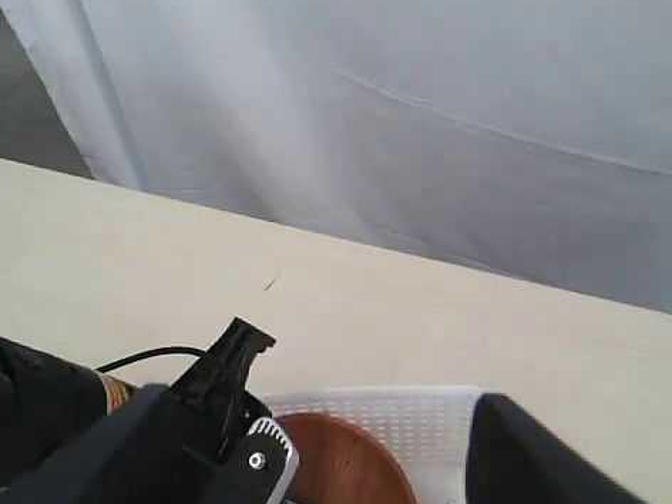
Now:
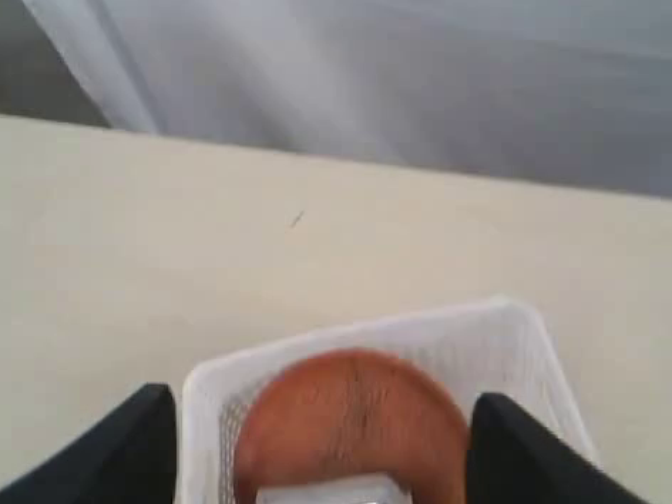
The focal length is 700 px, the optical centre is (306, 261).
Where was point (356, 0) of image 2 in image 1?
[344, 86]
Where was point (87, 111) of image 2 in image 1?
[71, 158]
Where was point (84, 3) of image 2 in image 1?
[84, 57]
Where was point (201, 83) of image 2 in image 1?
[187, 144]
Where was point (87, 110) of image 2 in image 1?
[71, 157]
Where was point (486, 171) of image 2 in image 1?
[451, 256]
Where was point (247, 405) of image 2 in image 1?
hidden
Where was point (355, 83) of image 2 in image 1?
[335, 161]
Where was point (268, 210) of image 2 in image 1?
[244, 274]
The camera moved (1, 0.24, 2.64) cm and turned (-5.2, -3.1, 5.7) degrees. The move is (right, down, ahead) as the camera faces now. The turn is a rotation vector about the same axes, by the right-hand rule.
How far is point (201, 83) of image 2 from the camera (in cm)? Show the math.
In image 1: (187, 144)
Lens distortion: small
Without the rotation = (187, 144) rotated by (5.2, 3.1, -5.7) degrees = (209, 90)
Disparity in x = 209 - 201 = 8 px, too small to triangulate
Depth by eye: about 106.5 cm
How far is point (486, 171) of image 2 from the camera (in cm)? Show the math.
In image 1: (451, 256)
Lens distortion: small
Without the rotation = (451, 256) rotated by (5.2, 3.1, -5.7) degrees = (487, 175)
Disparity in y = 175 - 171 = 4 px, too small to triangulate
Depth by eye: about 99.2 cm
